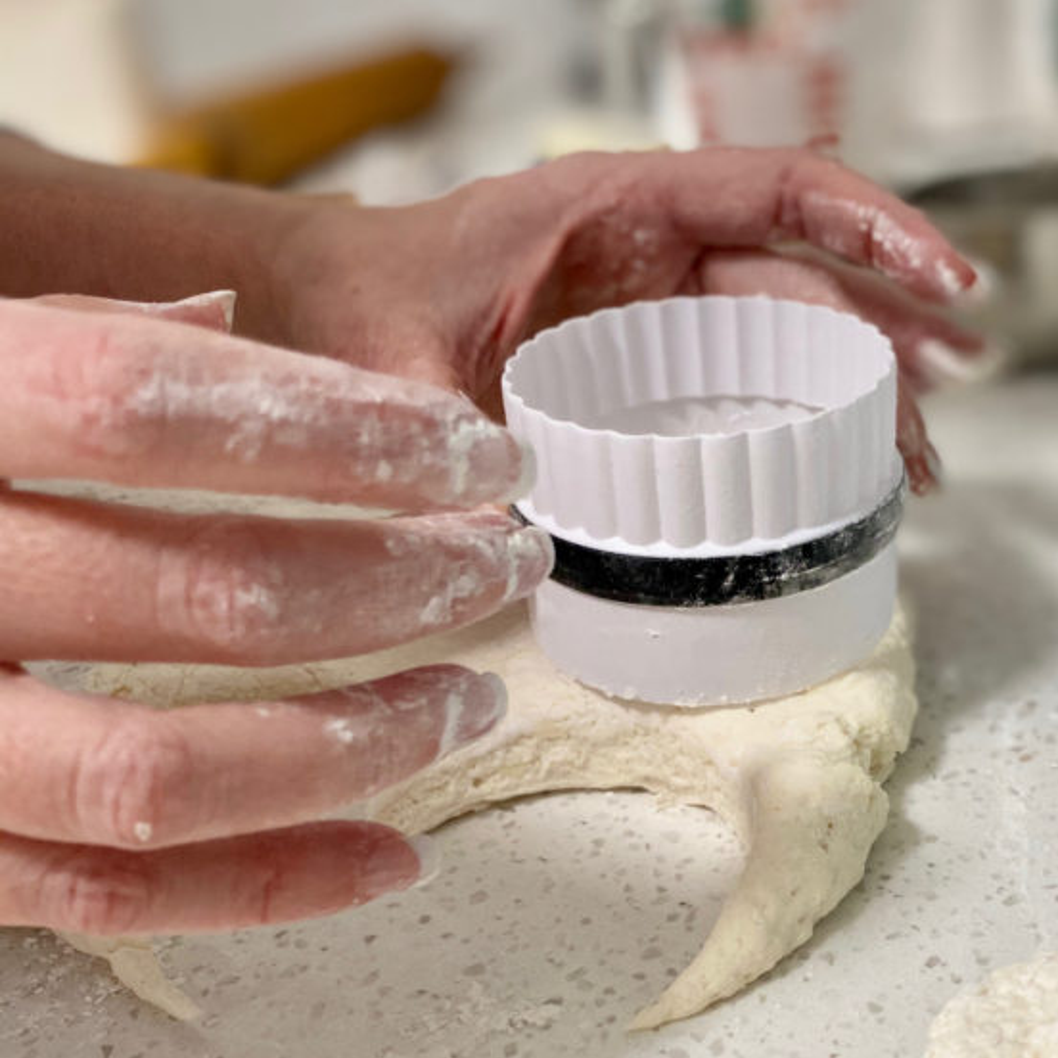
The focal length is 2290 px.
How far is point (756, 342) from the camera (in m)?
0.449
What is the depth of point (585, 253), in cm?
48.1
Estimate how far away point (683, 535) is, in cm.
40.8
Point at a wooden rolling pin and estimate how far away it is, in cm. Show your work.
Position in the image: (296, 117)
Edge pixels: (138, 161), (453, 71)
Apparent span = √((453 − 138)² + (161 − 71)²) = 328 px
Physical span ≈ 12.0 cm
Distance from the camera = focal length × physical span ÷ apparent span = 2290 × 12.0 ÷ 328 = 83.8 cm
